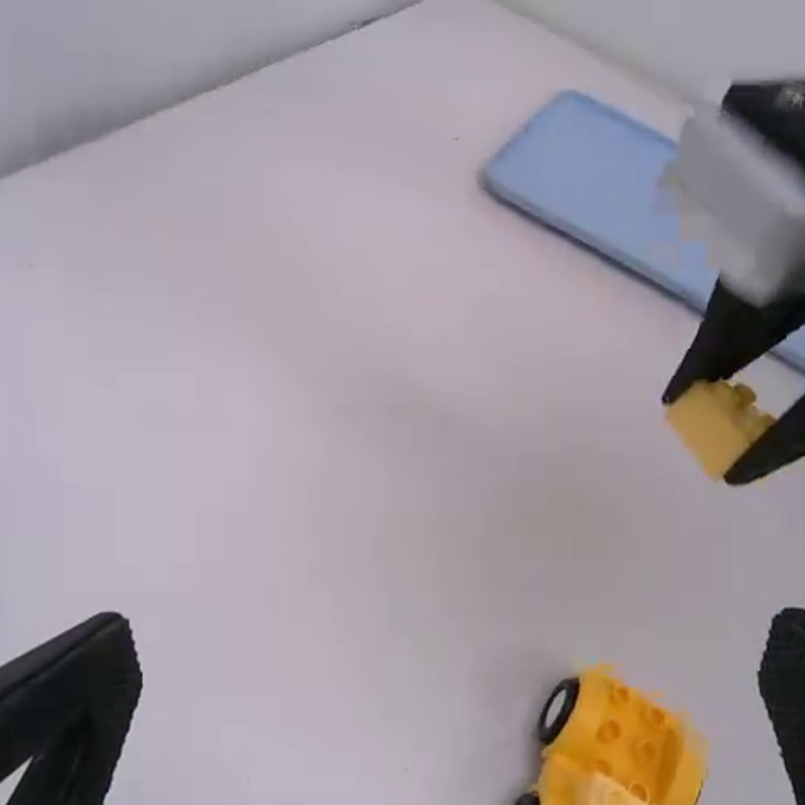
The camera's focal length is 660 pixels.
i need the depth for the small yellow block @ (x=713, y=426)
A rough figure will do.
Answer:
around 0.23m
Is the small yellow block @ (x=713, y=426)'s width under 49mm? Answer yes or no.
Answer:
yes
